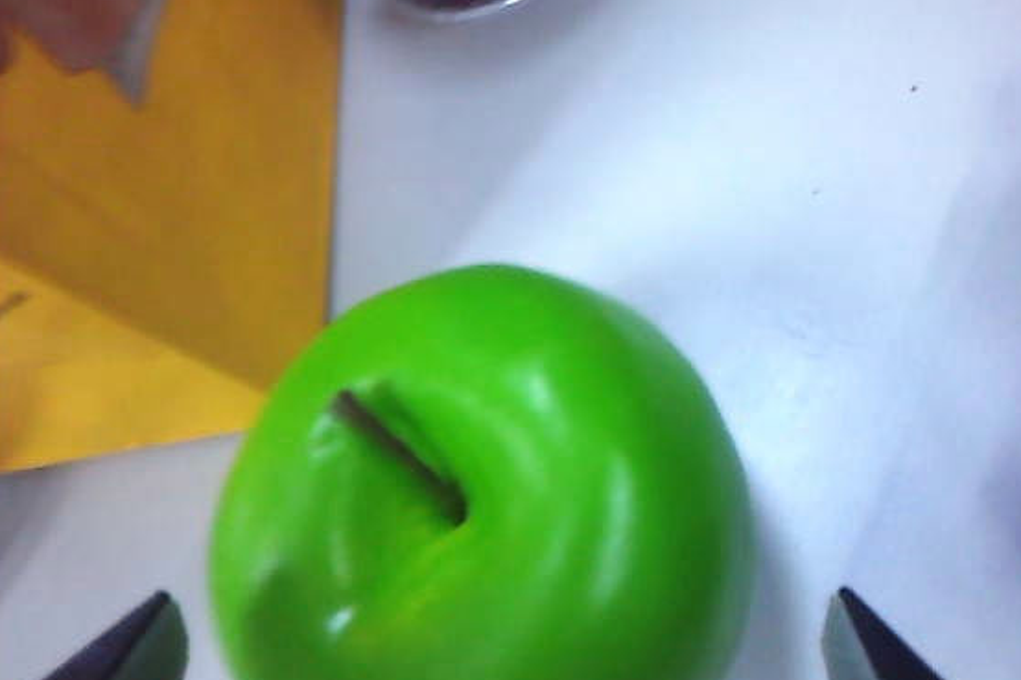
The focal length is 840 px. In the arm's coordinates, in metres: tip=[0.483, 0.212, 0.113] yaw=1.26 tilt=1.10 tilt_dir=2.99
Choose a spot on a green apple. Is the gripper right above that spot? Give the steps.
Green apple: at (483, 504)
Where the gripper would land: (523, 612)
Gap right in the image ≈ -0.006 m
Gap up in the image ≈ 0.013 m
Image right, in the arm's axes = (cos(yaw), sin(yaw)) = (cos(1.26), sin(1.26)) = (0.306, 0.952)
Image up, in the arm's axes = (-sin(yaw), cos(yaw)) = (-0.952, 0.306)
Move = gap right × image right + gap up × image up = -0.006 × (0.306, 0.952) + 0.013 × (-0.952, 0.306) = (-0.014, -0.002) m
New position = tip + move = (0.483, 0.212) + (-0.014, -0.002) = (0.469, 0.210) m
Distance to move = √((-0.014)² + (-0.002)²) = 0.014 m
Lined up (within 0.02 m)? 0.014 < 0.02, so yes
